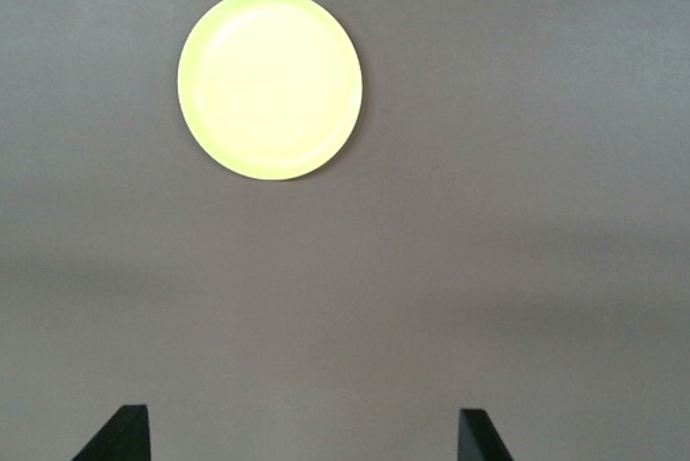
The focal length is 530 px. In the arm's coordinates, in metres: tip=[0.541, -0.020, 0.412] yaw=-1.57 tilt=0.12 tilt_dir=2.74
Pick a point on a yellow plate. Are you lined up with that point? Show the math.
Yellow plate: at (269, 75)
Where the gripper would land: (347, 200)
Gap right in the picture ≈ -0.078 m
Gap up in the picture ≈ 0.131 m
Picture right, in the arm's axes = (cos(yaw), sin(yaw)) = (cos(-1.57), sin(-1.57)) = (0.001, -1.000)
Picture up, in the arm's axes = (-sin(yaw), cos(yaw)) = (1.000, 0.001)
Move = gap right · picture right + gap up · picture up = -0.078 · (0.001, -1.000) + 0.131 · (1.000, 0.001) = (0.131, 0.078) m
Goal = tip + move = (0.541, -0.020) + (0.131, 0.078) = (0.672, 0.058) m
Length of the move = √(0.131² + 0.078²) = 0.152 m
Lined up (within 0.02 m)? 0.152 ≥ 0.02, so no
